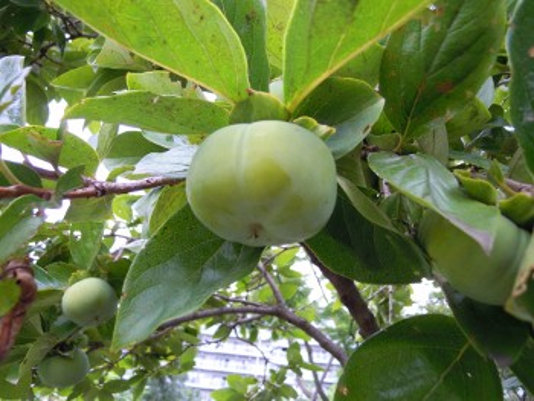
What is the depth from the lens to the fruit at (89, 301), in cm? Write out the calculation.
Edges: (61, 300), (117, 300)
True span parallel to the image plane ≈ 6.2 cm
Apparent span = 117 - 61 = 56 px
Focal length ≈ 430 px
Distance = focal length * true span / apparent span = 430 * 6.2 / 56 = 47.6 cm
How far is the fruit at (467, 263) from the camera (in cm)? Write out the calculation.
Edges: (418, 236), (530, 236)
True span parallel to the image plane ≈ 5.8 cm
Apparent span = 530 - 418 = 112 px
Distance = focal length * true span / apparent span = 430 * 5.8 / 112 = 22.3 cm
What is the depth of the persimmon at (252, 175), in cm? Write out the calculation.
Edges: (185, 182), (337, 182)
True span parallel to the image plane ≈ 6.5 cm
Apparent span = 337 - 185 = 152 px
Distance = focal length * true span / apparent span = 430 * 6.5 / 152 = 18.4 cm
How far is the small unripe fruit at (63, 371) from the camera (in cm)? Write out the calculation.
Edges: (37, 375), (89, 363)
True span parallel to the image plane ≈ 6.1 cm
Apparent span = sqrt((89 - 37)^2 + (375 - 363)^2) = 53 px
Distance = focal length * true span / apparent span = 430 * 6.1 / 53 = 49.5 cm
